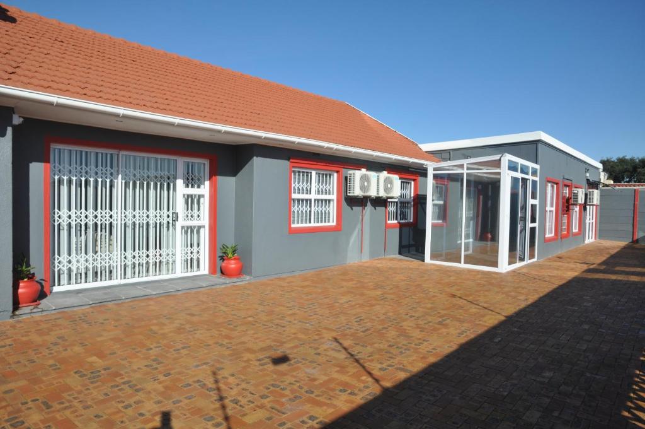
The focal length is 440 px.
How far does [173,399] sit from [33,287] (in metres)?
3.87

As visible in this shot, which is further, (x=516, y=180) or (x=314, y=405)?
(x=516, y=180)

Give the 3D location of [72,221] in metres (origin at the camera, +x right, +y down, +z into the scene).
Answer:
(-4.11, 0.12, 7.18)

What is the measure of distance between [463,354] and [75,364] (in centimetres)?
417

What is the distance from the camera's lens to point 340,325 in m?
6.05

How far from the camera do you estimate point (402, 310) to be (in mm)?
6941

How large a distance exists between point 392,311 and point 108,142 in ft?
18.1

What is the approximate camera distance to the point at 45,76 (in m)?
6.31

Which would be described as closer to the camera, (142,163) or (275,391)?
(275,391)

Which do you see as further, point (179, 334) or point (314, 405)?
point (179, 334)

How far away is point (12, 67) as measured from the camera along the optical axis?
6.05 metres

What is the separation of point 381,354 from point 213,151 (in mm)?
5672

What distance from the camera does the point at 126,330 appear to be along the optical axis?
219 inches

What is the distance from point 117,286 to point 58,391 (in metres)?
4.04

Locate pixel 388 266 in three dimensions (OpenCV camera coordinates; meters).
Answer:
(1.68, 1.32, 11.15)

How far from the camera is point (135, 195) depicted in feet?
26.1

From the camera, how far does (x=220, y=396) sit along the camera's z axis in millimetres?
3873

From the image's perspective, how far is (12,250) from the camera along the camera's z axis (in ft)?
19.5

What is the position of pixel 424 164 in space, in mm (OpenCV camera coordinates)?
(3011, -1482, 12961)

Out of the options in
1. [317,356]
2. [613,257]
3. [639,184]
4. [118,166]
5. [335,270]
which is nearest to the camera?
[317,356]

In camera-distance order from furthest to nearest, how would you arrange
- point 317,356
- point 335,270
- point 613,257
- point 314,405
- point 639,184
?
point 639,184
point 613,257
point 335,270
point 317,356
point 314,405

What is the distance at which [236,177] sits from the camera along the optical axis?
30.5 ft

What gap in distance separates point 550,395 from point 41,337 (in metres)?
5.53
